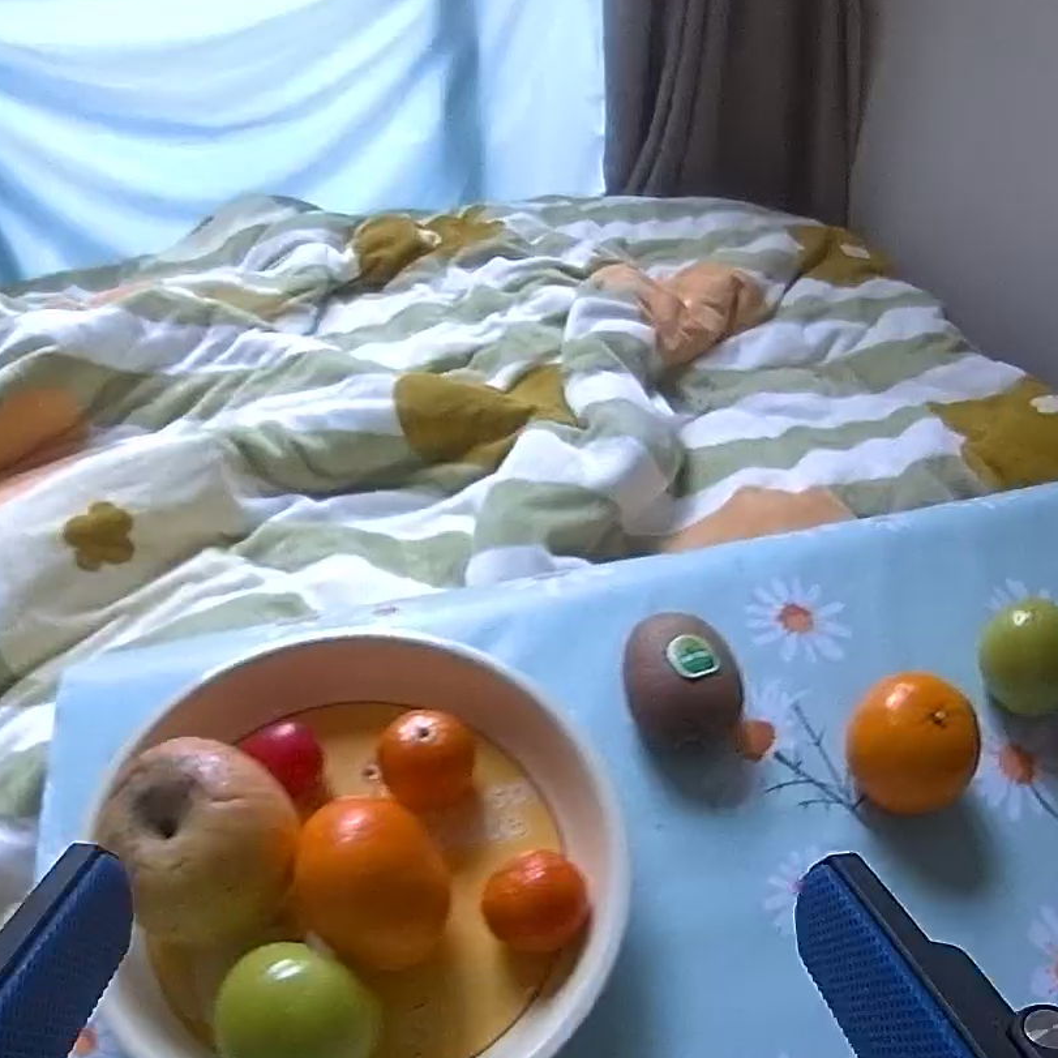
Tell me the width of the kiwi in the real world.
(1) 0.069 meters (2) 0.150 meters (3) 0.047 meters (4) 0.102 meters
Answer: 3
checking depth order, the green apple at (295, 1026) or the kiwi nearer the camera?
(1) the green apple (2) the kiwi
Answer: 1
Now find how far the kiwi at (680, 667) is from the green apple at (295, 1026).
(1) 0.196 meters (2) 0.126 meters
Answer: 1
